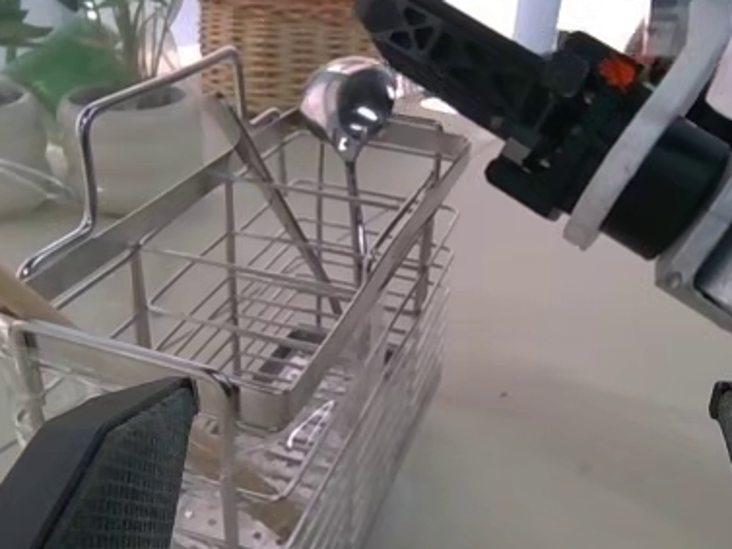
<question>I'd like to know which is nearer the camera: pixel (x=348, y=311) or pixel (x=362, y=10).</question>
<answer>pixel (x=348, y=311)</answer>
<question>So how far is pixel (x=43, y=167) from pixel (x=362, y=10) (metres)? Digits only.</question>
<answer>0.356</answer>
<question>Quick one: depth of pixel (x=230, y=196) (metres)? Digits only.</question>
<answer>0.295</answer>
